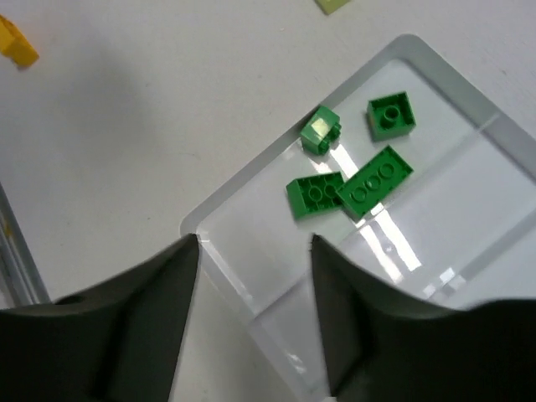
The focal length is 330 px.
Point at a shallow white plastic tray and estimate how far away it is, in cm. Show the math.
Position in the image: (450, 236)
Edges: (257, 342), (514, 124)
Span in the image = √((514 − 257)² + (342 − 124)²) = 337 px
Physical span ≈ 27.8 cm
Distance = focal length × physical span / span in the image = 330 × 27.8 / 337 = 27.2 cm
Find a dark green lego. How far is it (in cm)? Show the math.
Position in the image: (391, 119)
Edges: (369, 122), (411, 111)
Span in the image = √((411 − 369)² + (122 − 111)²) = 43 px
Physical span ≈ 3.5 cm
Distance = focal length × physical span / span in the image = 330 × 3.5 / 43 = 26.9 cm
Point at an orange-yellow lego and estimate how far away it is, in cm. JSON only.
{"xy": [15, 48], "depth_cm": 36.0}
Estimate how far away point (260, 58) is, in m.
0.332
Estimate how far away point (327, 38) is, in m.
0.322
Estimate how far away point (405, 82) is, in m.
0.300
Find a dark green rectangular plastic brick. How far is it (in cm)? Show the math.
Position in the image: (382, 175)
Edges: (362, 168), (386, 196)
Span in the image = √((386 − 362)² + (196 − 168)²) = 37 px
Physical span ≈ 3.1 cm
Distance = focal length × physical span / span in the image = 330 × 3.1 / 37 = 27.6 cm
